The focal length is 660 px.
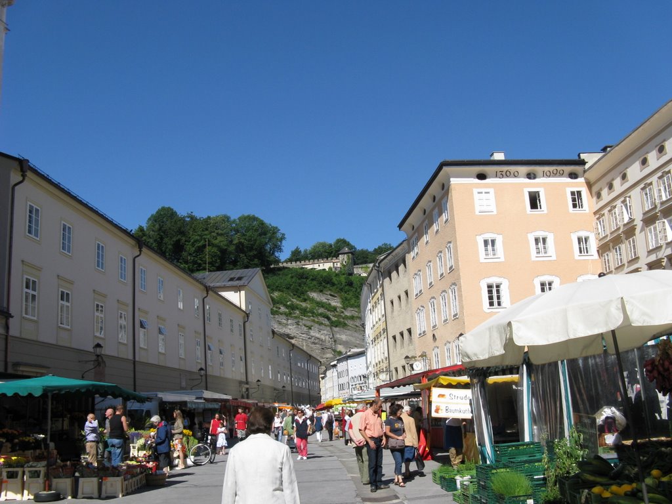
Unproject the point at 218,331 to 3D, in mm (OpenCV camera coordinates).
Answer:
(-9004, 6045, 50219)

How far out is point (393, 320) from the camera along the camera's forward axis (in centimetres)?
5541

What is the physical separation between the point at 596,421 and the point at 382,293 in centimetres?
4942

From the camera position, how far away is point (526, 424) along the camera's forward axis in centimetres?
1241

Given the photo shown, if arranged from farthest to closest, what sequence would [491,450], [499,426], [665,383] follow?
[499,426] > [491,450] > [665,383]

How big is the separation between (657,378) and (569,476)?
7.07ft

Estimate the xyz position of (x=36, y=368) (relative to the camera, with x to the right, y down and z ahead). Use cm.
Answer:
(-1025, 398, 2247)

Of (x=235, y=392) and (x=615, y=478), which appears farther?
(x=235, y=392)

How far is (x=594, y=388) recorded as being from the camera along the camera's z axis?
1279cm

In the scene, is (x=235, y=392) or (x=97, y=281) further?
(x=235, y=392)

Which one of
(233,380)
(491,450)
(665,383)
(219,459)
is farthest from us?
(233,380)

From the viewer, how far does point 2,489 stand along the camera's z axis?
46.8 feet

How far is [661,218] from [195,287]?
28.9 meters

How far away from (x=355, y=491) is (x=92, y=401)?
1619 centimetres

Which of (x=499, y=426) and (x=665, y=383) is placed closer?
(x=665, y=383)

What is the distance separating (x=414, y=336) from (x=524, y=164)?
1575 centimetres

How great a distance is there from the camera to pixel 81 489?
14.1 meters

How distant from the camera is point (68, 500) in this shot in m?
14.0

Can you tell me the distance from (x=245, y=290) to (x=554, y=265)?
3059cm

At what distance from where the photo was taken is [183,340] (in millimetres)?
41312

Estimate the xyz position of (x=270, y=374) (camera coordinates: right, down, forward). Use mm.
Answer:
(-7021, 13029, 69938)

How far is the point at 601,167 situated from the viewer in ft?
126

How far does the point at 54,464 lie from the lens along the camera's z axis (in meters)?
14.7
